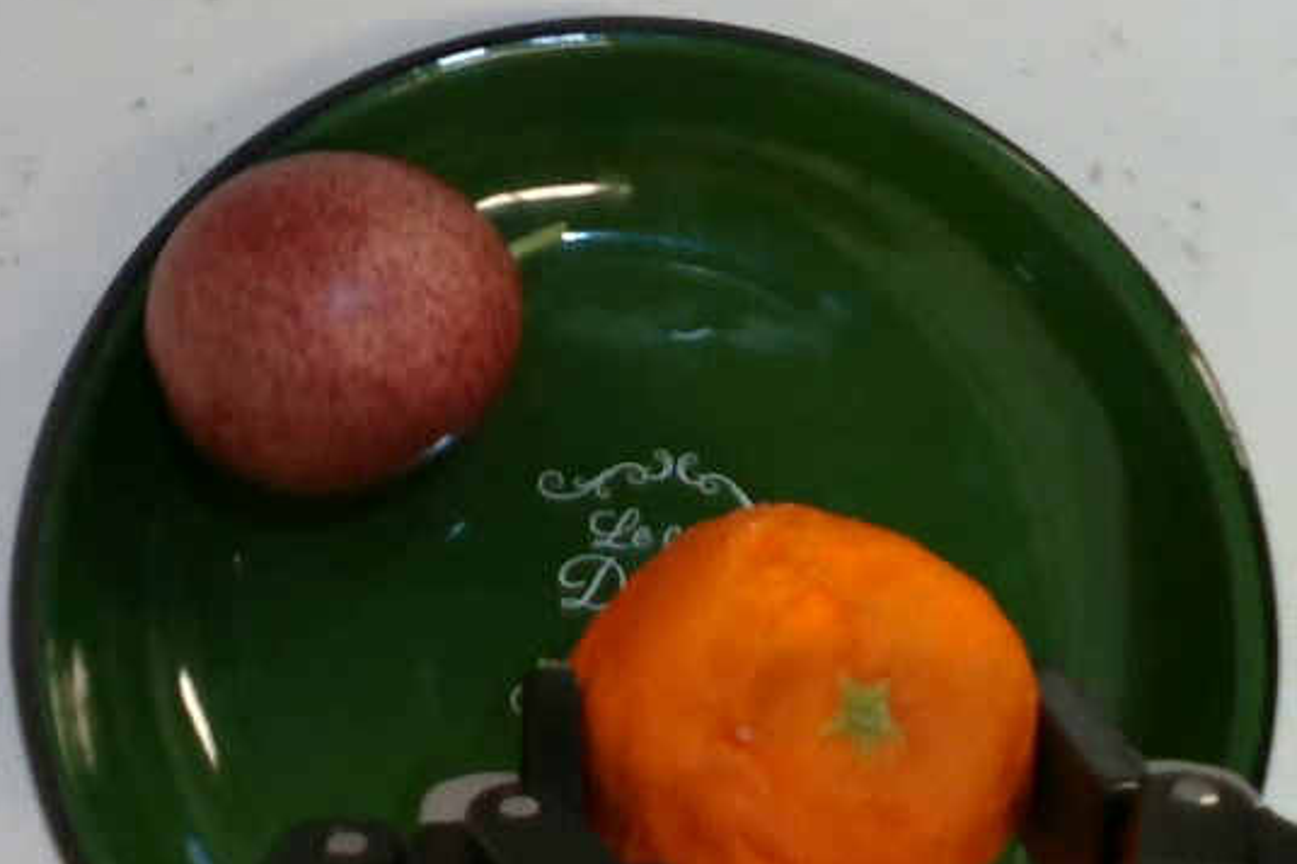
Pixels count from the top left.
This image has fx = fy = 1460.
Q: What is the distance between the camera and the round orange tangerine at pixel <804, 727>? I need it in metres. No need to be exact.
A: 0.16 m
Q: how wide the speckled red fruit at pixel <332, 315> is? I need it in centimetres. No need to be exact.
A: 7 cm
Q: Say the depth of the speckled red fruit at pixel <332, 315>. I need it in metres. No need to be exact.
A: 0.24 m
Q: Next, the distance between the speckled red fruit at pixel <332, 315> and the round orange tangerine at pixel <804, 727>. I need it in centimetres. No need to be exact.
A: 12 cm
